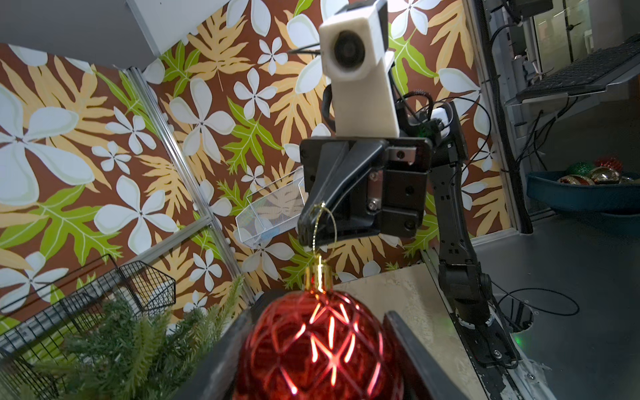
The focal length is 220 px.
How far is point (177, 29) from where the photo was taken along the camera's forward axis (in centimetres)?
74.1

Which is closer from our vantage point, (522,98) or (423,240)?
(522,98)

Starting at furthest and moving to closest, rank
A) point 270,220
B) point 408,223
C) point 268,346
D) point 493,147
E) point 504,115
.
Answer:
point 270,220 → point 493,147 → point 504,115 → point 408,223 → point 268,346

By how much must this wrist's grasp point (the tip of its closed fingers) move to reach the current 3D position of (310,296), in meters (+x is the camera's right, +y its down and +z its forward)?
(-0.003, -0.018, -0.017)

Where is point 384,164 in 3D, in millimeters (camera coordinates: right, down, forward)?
(47, -22, 157)

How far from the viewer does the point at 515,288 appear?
20.63 inches

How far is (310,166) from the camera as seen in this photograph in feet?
0.621

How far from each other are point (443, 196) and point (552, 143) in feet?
1.475

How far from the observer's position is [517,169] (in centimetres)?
63.0

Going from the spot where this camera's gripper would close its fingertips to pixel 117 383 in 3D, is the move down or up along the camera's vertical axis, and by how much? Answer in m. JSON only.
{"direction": "down", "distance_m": 0.139}

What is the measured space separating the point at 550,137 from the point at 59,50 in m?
1.383

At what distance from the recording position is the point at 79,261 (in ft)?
1.695

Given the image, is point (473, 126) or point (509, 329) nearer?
point (509, 329)

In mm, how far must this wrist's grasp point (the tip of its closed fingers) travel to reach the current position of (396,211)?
103

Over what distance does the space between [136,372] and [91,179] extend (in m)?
0.586

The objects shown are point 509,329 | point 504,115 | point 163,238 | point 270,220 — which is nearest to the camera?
point 509,329

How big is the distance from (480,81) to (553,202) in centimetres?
34.7

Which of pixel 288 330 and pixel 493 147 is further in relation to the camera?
pixel 493 147

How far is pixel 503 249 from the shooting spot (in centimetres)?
64.1

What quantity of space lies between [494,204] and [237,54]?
916mm

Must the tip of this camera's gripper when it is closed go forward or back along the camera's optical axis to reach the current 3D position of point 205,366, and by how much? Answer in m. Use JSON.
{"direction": "back", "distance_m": 0.034}

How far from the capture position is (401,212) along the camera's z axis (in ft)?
0.549

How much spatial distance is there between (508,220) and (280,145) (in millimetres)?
763

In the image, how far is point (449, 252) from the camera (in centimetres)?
46.3

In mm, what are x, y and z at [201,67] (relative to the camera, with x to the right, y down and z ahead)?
(-391, -408, 750)

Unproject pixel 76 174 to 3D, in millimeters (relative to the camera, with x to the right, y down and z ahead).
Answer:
(-605, -54, 560)

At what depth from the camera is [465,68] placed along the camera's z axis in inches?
23.87
